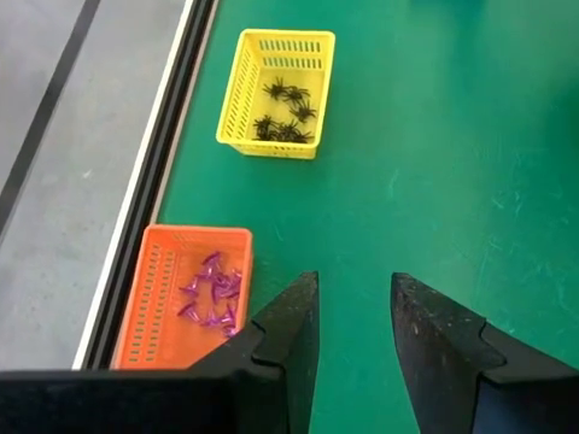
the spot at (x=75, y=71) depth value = 66.9 inches.
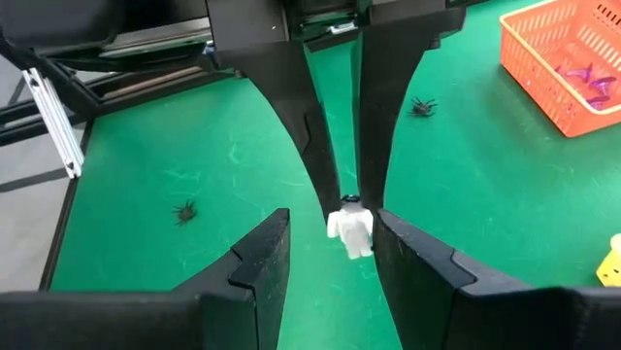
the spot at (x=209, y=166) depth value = 15.7 inches.
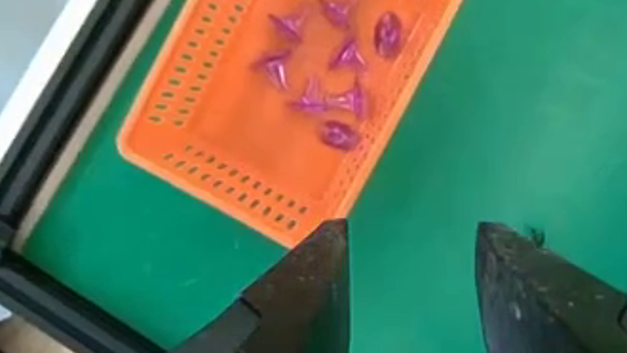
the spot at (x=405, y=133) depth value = 13.4 inches.
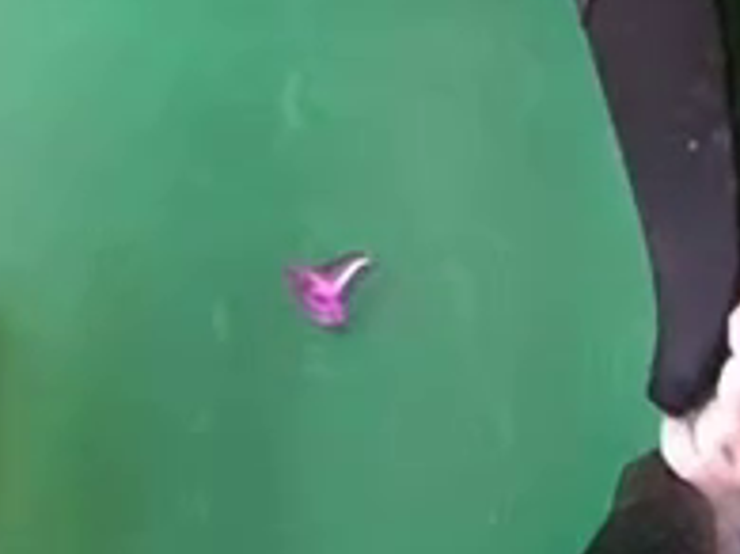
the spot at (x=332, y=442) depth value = 12.6 inches.
